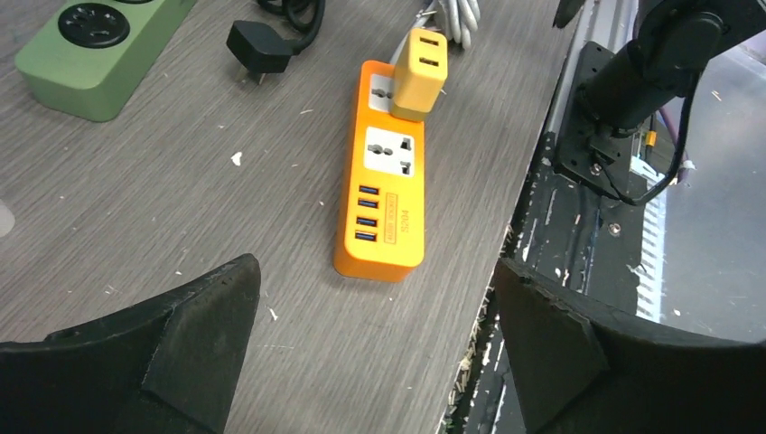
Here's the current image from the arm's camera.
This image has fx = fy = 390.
**Relative to the TCP, is the yellow plug at pixel (421, 63) off to the right?
A) Yes
B) No**
A

**How far is the orange power strip at pixel (381, 221) displaced sideways from the gripper fingers?**
0.2 cm right

**From the tips of the fingers, how far forward along the approach axis is the orange power strip at pixel (381, 221)?
A) 11.5 cm
B) 3.8 cm
C) 20.2 cm
D) 6.6 cm**
D

**Can you tell how far the yellow plug at pixel (421, 63) is from the camera?
A) 23.6 cm
B) 45.5 cm
C) 87.9 cm
D) 12.2 cm**
A

